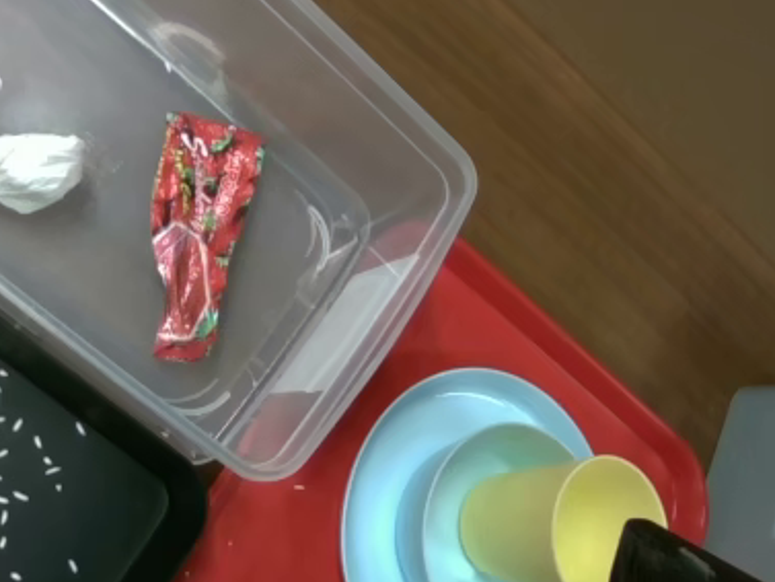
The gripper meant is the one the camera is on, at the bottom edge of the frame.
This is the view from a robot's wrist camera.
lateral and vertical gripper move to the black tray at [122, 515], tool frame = Left by 0.083 m, down by 0.153 m
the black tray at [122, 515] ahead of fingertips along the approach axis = 0.175 m
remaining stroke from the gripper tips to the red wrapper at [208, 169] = 0.286 m
